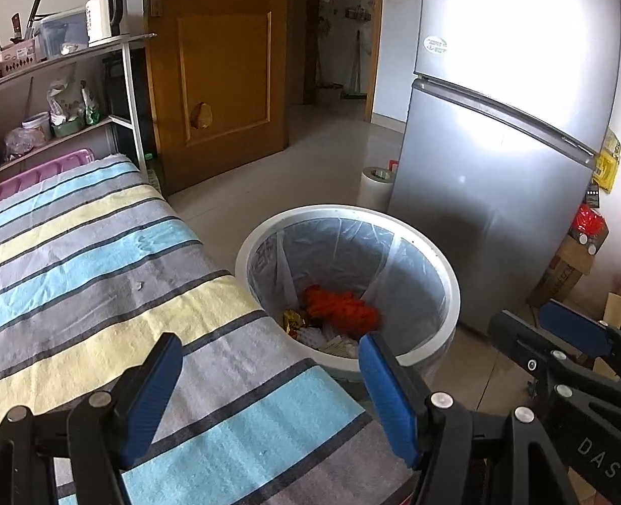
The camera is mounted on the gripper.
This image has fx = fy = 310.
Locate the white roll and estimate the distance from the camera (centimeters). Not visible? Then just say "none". [373, 188], 100.5 cm
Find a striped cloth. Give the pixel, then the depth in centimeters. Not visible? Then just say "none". [46, 292], 19.5 cm
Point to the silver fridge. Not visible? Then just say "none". [511, 136]
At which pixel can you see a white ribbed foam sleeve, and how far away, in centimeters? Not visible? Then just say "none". none
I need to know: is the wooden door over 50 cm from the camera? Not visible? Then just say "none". Yes.
